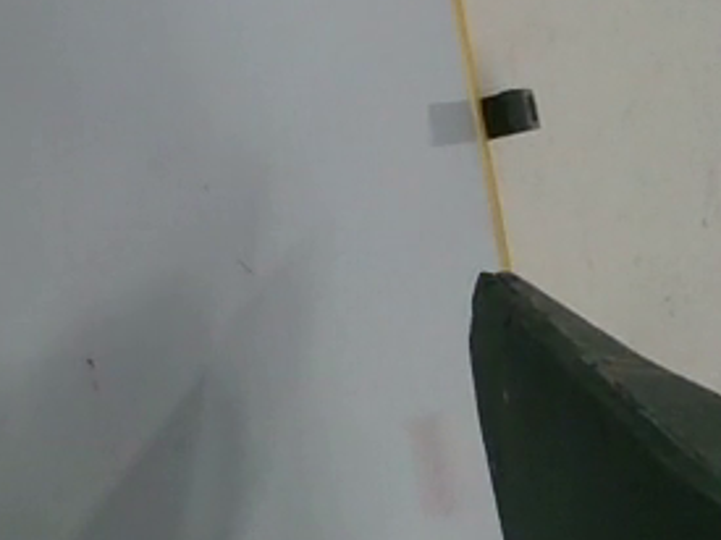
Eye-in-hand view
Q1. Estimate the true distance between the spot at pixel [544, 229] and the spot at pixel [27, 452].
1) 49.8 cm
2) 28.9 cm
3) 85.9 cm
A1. 2)

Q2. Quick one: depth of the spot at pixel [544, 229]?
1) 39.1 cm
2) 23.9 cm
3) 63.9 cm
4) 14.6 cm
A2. 1)

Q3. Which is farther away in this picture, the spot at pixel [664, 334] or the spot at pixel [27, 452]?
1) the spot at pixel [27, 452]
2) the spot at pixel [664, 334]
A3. 2)

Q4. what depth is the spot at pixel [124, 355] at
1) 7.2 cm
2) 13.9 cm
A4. 2)

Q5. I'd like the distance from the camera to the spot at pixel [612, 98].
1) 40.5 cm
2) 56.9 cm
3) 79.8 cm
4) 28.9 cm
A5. 1)

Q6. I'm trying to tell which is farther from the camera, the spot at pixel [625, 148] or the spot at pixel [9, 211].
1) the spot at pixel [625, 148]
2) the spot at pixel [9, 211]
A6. 1)

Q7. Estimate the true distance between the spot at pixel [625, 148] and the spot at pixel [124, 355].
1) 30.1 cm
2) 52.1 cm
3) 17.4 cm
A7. 1)

